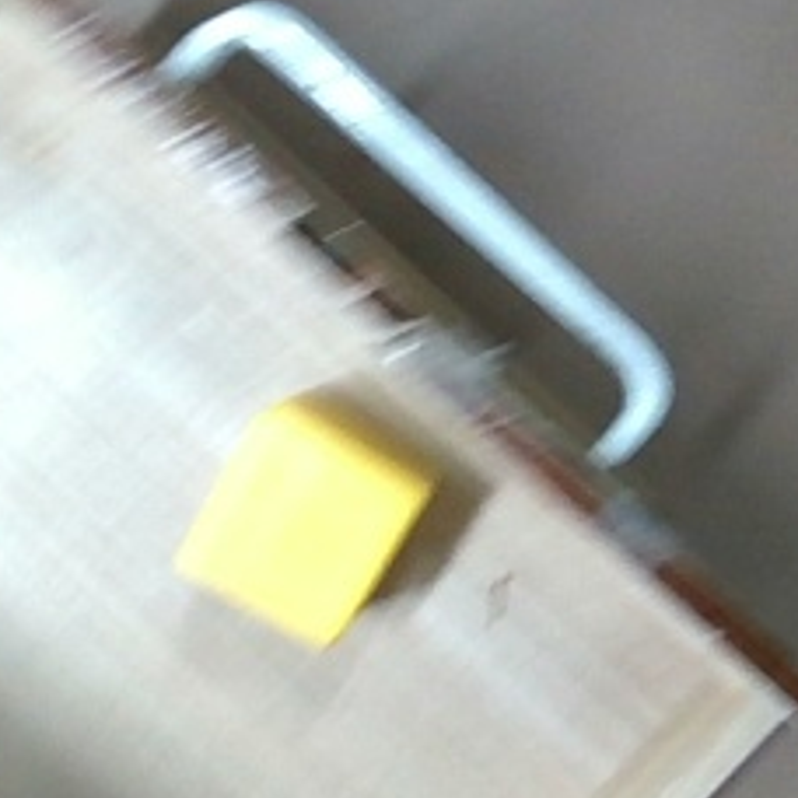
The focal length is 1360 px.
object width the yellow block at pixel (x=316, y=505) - 5.2 centimetres
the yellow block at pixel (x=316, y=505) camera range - 38.0 centimetres
